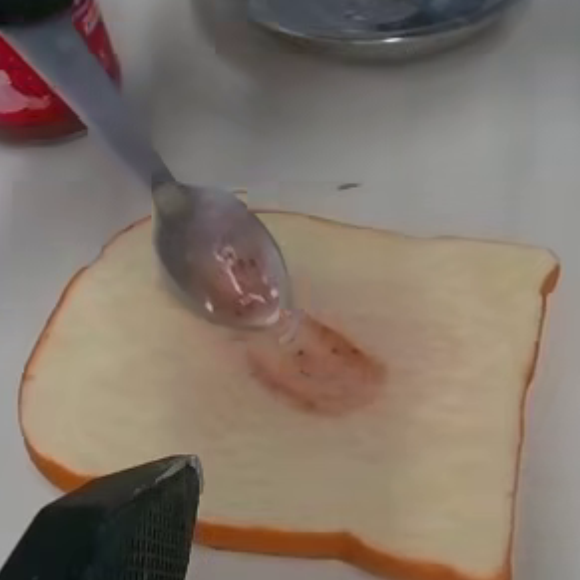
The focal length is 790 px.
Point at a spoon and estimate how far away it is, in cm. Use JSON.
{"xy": [218, 254], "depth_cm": 20.4}
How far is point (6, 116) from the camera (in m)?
0.26
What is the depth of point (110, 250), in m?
0.23
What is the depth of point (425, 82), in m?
0.29
